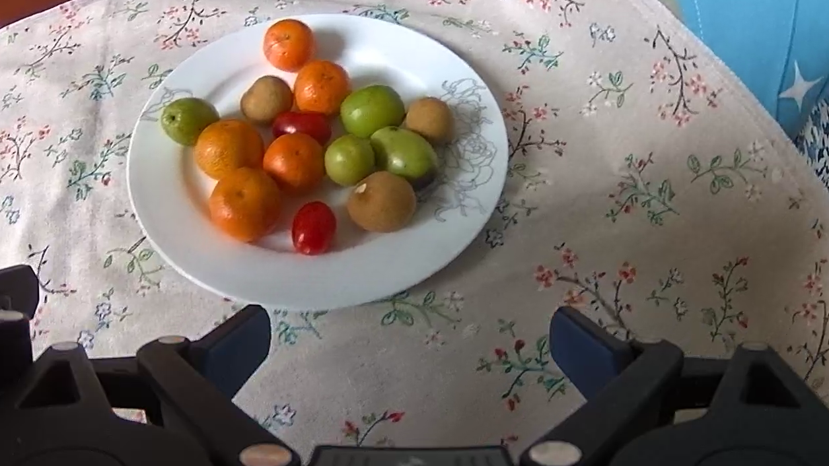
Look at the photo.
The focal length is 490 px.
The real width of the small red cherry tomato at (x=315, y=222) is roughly 0.02 m.
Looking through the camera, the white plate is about 0.21 m away.
